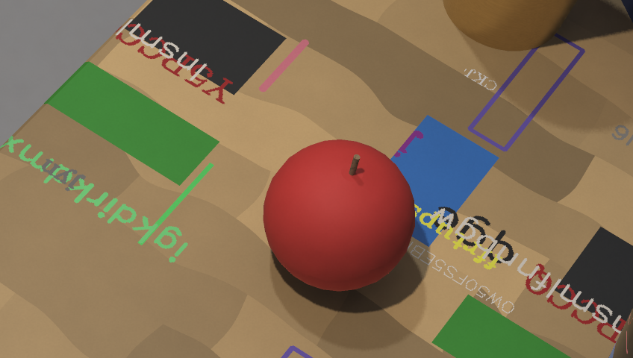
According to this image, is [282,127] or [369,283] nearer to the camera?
[369,283]

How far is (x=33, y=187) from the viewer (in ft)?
3.12

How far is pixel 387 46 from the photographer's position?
3.384 ft

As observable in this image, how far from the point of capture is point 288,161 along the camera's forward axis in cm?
93.0

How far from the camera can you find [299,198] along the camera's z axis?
0.91 meters

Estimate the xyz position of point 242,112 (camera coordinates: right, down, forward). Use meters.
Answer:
(-0.031, -0.028, 0.995)

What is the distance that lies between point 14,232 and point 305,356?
125 mm

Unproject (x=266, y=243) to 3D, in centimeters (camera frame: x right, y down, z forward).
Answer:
(-2.0, 2.6, 95.6)

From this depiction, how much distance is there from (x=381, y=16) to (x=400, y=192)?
143 mm

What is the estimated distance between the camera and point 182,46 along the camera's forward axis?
1.01 meters

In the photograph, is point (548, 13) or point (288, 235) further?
point (548, 13)

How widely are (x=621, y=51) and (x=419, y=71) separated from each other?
0.10 m

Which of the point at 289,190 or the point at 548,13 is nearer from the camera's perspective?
the point at 289,190

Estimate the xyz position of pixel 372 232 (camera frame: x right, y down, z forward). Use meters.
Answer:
(0.022, 0.020, 0.910)

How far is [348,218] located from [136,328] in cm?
9.4

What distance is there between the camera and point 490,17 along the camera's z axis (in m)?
1.02

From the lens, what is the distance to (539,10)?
1.01 m

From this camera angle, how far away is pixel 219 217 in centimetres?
96.0

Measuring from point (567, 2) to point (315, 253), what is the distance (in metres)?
0.19

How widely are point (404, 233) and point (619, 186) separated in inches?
5.04

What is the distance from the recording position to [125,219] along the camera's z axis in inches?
37.44
